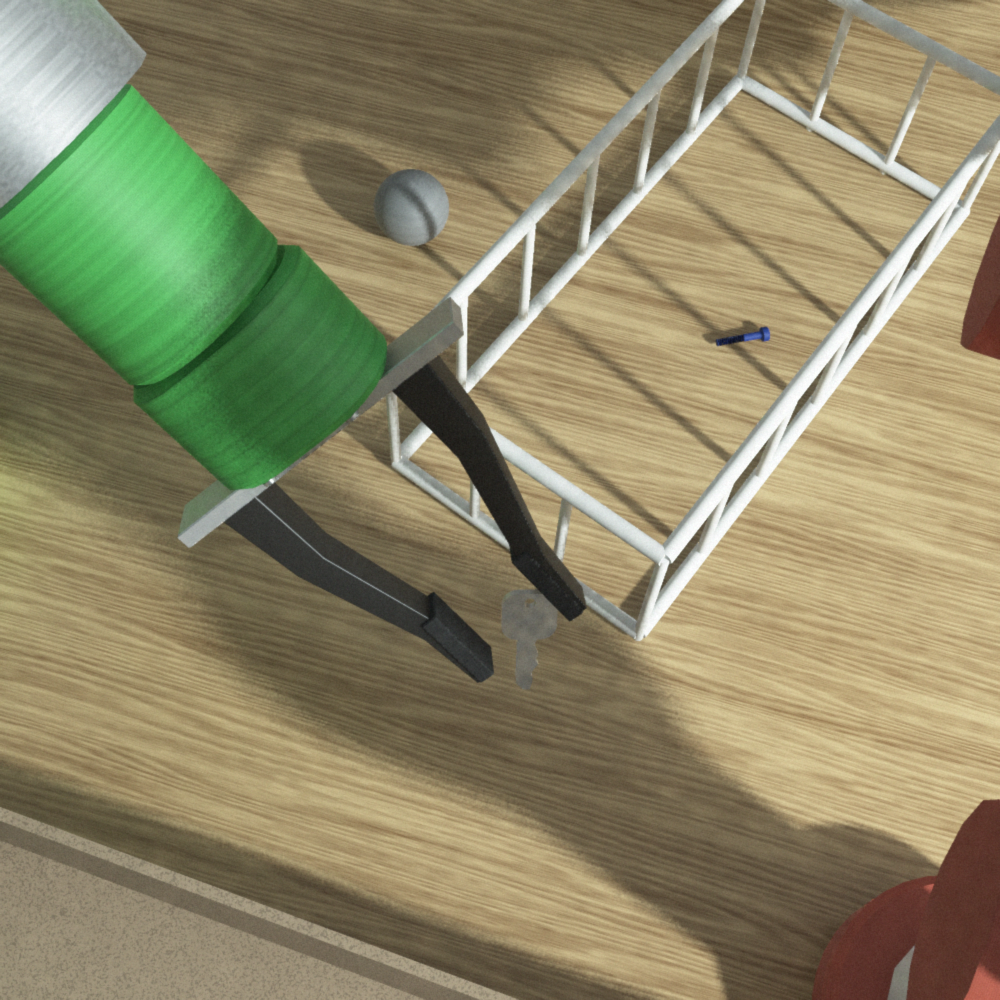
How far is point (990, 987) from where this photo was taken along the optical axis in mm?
421

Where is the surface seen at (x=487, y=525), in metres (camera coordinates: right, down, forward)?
(-0.006, 0.012, 0.684)

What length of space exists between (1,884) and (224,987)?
0.11 metres

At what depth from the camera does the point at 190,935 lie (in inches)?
23.76

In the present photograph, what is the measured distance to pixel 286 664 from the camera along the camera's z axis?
66.0 cm

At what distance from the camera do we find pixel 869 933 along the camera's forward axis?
581mm

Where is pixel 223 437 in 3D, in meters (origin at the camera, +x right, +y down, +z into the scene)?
(-0.083, -0.019, 0.426)

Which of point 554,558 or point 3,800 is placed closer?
point 554,558

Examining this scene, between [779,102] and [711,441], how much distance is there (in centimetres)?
22.0

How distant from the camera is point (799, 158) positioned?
796 mm

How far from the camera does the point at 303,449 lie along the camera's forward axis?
1.413ft

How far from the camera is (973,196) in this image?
76.3 cm

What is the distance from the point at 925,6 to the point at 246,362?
0.60 metres

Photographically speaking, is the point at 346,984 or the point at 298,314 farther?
the point at 346,984

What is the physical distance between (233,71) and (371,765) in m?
0.41

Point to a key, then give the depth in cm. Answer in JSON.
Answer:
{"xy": [527, 628], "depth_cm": 49.9}

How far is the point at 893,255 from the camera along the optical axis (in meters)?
0.65
